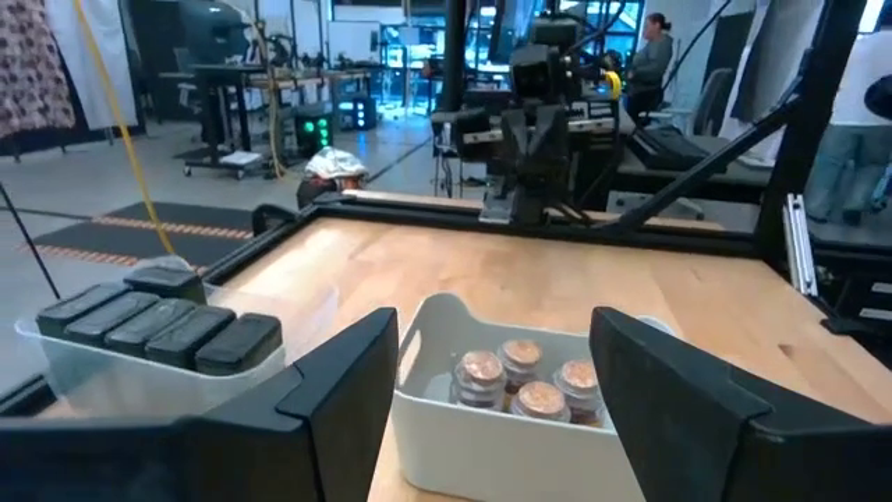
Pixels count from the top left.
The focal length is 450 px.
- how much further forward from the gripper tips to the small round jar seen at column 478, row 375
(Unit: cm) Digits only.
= 17.4
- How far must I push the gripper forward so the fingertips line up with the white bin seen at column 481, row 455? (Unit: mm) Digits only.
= 118
